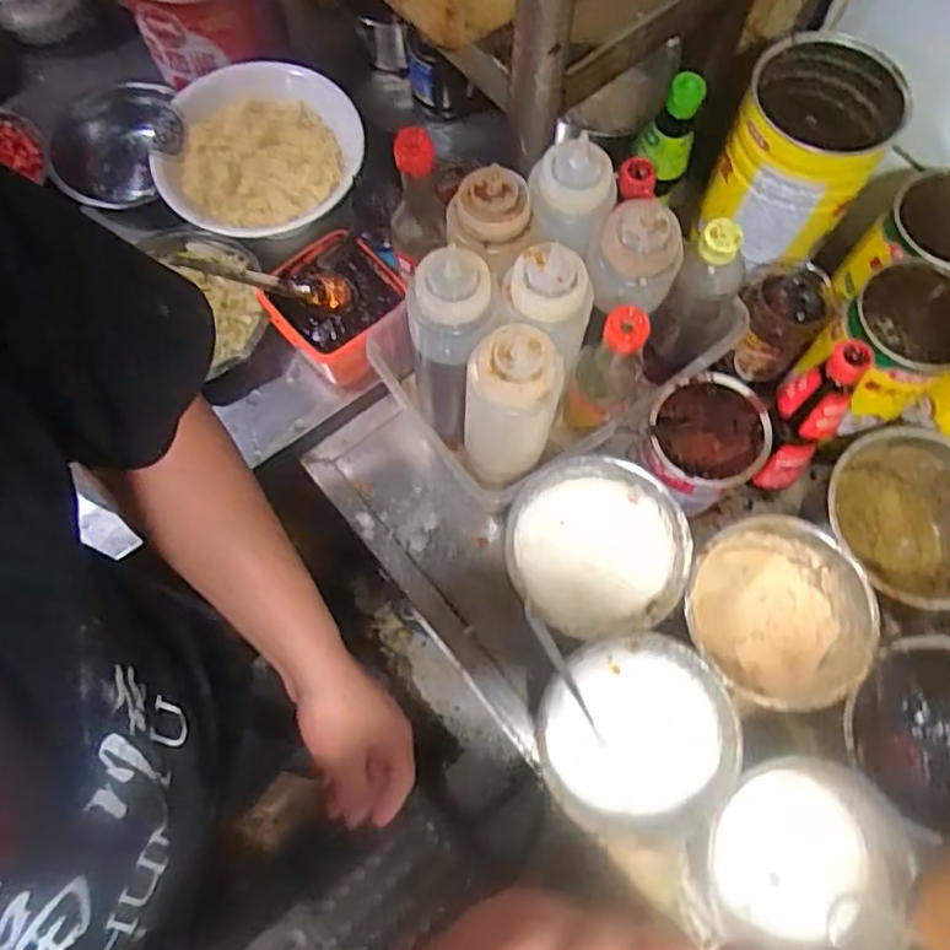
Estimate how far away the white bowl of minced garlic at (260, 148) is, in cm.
77.5
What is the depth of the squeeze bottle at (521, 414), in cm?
58.5
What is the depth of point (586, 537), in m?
0.611
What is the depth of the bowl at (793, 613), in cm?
64.9
